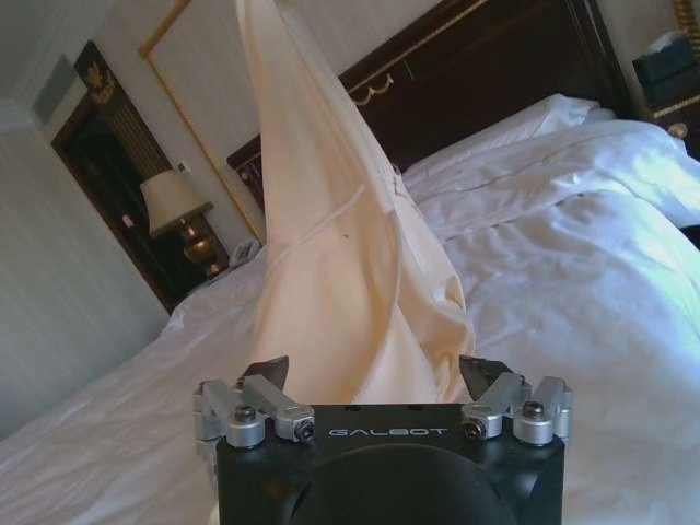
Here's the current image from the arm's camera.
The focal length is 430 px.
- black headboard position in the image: (x=492, y=88)
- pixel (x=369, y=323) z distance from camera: 0.39 m
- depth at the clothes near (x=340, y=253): 0.41 m
